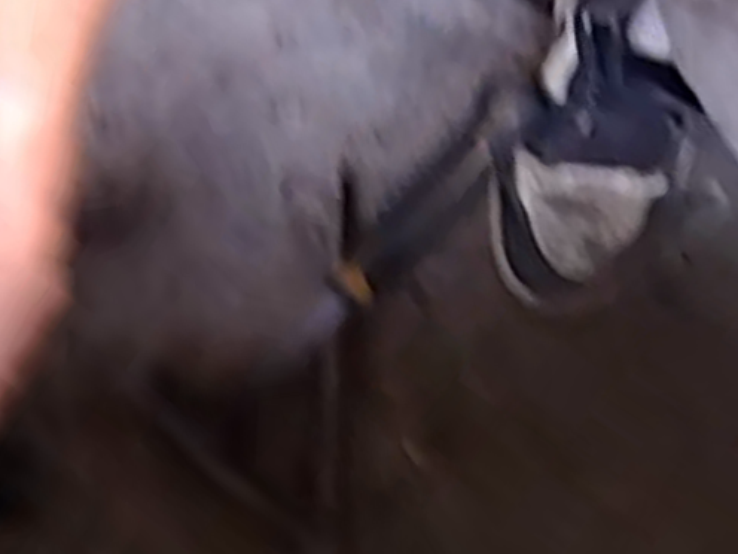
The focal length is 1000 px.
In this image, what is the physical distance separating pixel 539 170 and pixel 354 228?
10.9cm

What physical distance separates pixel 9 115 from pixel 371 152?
0.290m

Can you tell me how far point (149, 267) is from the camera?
60.5cm

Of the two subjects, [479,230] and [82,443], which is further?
[479,230]

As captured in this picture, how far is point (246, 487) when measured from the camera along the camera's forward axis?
1.880 ft

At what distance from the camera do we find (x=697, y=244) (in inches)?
25.97

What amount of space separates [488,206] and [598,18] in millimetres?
127

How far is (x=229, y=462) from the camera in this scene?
572 mm

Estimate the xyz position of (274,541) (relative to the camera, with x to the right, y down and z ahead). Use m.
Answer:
(-0.056, 0.147, 0.574)

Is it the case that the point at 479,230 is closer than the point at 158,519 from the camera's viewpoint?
No

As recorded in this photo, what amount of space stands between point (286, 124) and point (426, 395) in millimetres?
187

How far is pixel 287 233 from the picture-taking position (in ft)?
2.028

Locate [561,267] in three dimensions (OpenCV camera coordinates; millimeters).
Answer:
(103, -7, 606)

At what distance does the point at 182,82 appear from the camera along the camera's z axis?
0.636 metres

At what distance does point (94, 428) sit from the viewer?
0.562 meters

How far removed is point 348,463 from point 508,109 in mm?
218

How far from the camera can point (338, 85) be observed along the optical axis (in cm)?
65.1

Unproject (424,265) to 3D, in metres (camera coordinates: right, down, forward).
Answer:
(0.029, -0.007, 0.611)

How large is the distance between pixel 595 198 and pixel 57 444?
1.117ft

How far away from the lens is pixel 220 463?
0.571 meters
